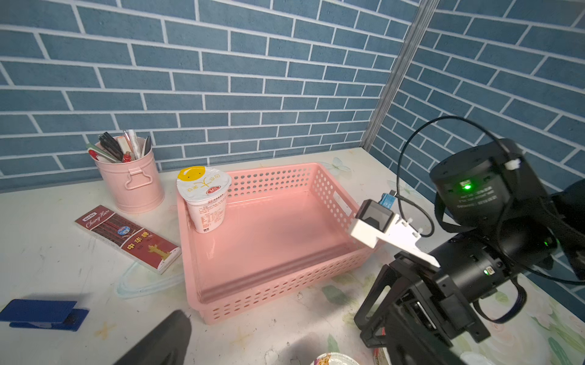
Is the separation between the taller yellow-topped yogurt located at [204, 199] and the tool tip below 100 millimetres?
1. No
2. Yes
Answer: 1.
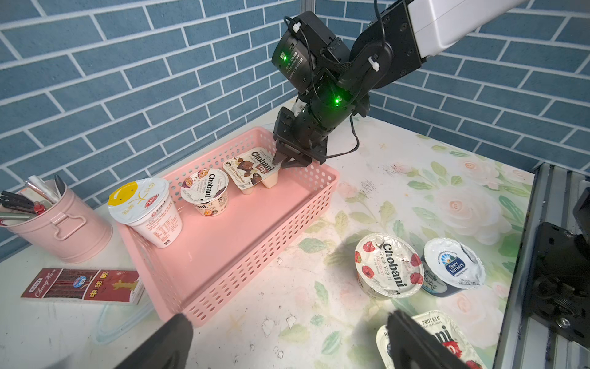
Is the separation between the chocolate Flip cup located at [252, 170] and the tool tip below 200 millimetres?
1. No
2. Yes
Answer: 1.
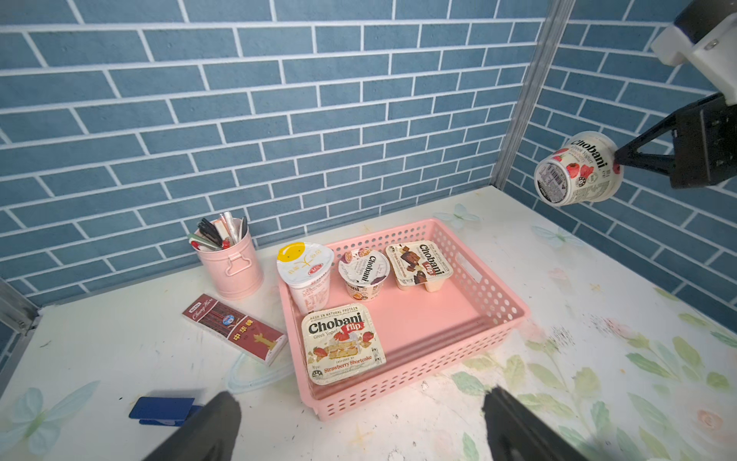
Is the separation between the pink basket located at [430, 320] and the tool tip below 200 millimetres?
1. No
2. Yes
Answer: 1.
